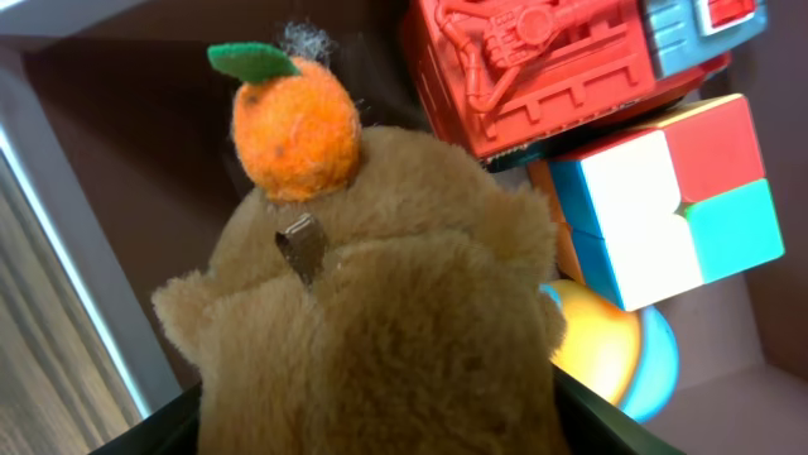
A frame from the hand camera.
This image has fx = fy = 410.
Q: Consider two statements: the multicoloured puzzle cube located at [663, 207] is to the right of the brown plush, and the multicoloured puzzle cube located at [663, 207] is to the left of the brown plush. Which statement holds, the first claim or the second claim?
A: the first claim
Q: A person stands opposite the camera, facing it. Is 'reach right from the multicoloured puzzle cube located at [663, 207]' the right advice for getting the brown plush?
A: yes
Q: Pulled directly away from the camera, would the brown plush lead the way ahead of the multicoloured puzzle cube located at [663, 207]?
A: no
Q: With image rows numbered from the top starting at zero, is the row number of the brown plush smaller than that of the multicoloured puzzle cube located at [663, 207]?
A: no
